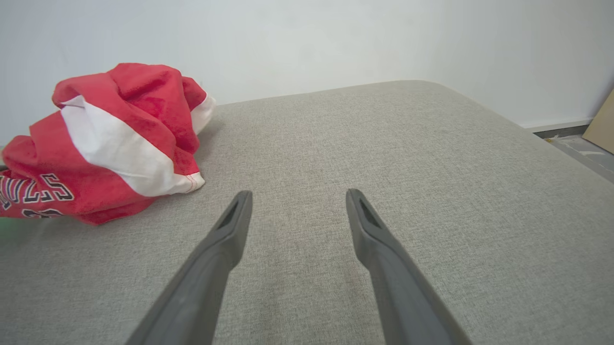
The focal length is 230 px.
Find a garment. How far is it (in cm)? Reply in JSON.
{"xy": [115, 139], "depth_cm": 16.1}
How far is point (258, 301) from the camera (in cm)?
14.9
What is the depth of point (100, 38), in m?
0.470
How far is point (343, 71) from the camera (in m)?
0.580
